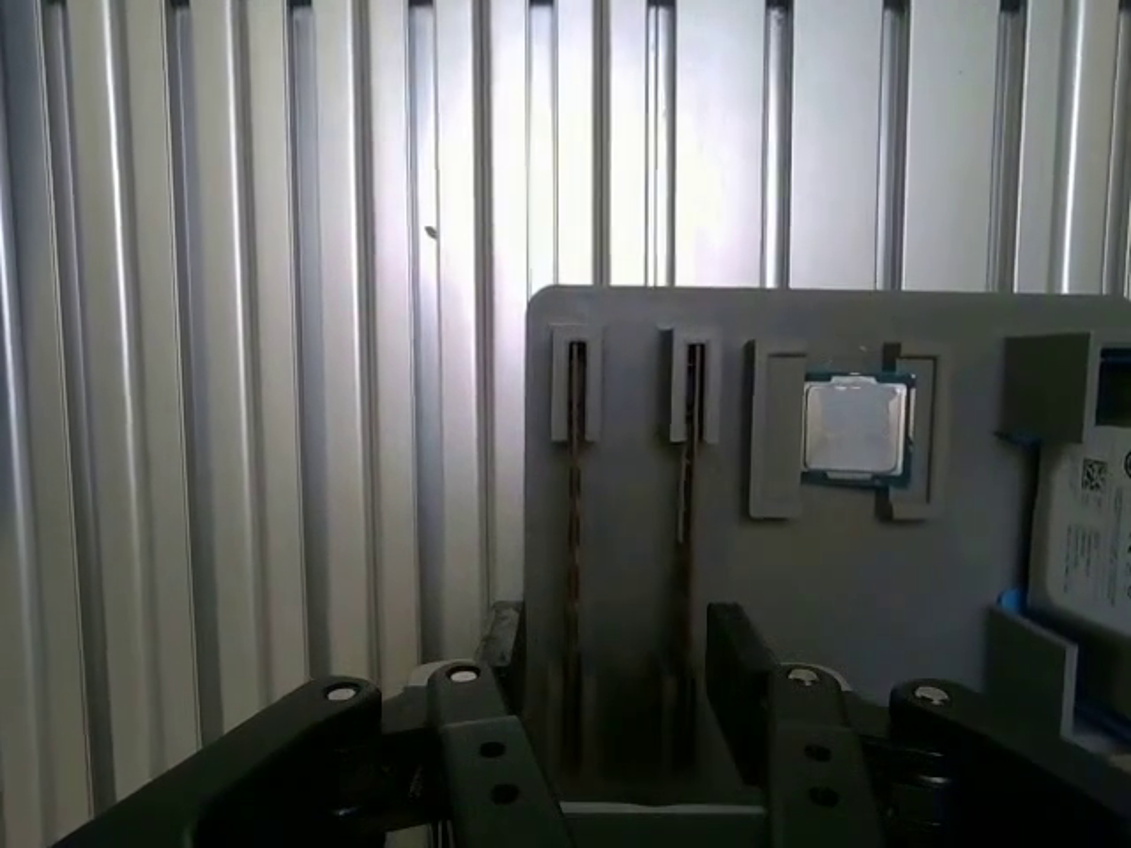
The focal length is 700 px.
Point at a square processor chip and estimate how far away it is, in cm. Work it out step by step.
Pixel: (857, 414)
Edge pixels: (857, 373), (857, 484)
Apparent size = 484 - 373 = 111 px
Actual size: about 3.6 cm
Depth = focal length * actual size / apparent size = 700 * 3.6 / 111 = 22.7 cm
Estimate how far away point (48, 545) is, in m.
0.242
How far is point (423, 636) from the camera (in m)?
0.246
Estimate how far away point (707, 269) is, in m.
0.235
